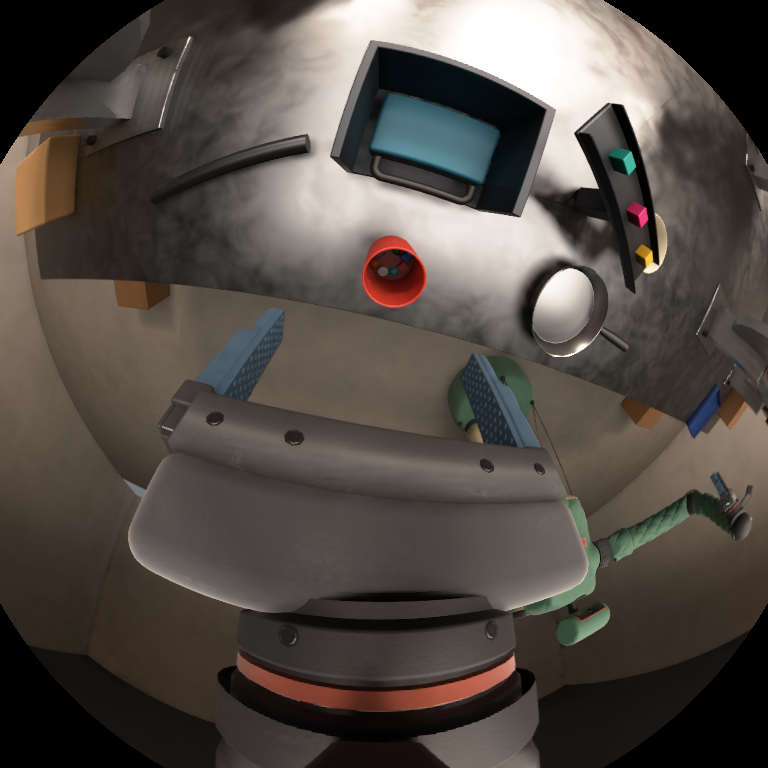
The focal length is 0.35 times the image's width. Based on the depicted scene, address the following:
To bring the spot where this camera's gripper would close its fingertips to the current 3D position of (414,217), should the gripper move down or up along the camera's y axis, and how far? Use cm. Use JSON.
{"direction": "up", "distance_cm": 21.5}

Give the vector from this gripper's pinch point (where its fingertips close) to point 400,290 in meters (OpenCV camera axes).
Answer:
(0.024, -0.099, 0.180)

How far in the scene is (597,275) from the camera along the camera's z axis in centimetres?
32.7

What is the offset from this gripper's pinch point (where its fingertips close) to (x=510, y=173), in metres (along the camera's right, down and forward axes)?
(0.147, -0.217, 0.061)

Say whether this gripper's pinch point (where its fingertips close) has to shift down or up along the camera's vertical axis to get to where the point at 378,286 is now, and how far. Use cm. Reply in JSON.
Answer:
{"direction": "up", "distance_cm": 10.5}

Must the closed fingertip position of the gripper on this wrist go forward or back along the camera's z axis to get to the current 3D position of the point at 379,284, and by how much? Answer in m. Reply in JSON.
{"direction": "forward", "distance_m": 0.192}

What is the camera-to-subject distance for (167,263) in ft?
1.10

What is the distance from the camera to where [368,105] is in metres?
0.19

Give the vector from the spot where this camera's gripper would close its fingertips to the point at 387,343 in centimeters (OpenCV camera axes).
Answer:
(2.2, -19.6, 127.5)

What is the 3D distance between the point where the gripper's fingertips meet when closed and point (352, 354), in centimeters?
133.5

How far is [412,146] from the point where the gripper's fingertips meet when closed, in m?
0.27

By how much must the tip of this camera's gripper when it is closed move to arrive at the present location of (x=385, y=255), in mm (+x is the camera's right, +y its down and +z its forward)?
(5, -163, 204)

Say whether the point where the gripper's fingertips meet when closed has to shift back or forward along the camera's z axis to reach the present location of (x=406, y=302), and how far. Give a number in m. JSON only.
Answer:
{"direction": "forward", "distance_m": 0.140}

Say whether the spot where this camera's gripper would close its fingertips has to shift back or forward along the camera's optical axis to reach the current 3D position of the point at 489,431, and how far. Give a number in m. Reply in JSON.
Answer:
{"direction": "back", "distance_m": 0.031}

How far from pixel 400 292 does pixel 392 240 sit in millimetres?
68

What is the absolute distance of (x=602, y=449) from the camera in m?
2.18

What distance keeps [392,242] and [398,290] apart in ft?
0.23

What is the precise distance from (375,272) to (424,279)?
126 millimetres

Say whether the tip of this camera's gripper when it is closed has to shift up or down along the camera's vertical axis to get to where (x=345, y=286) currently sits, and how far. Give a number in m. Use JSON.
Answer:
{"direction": "up", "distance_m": 0.129}

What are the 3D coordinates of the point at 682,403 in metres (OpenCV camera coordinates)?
(1.214, 0.079, 0.585)
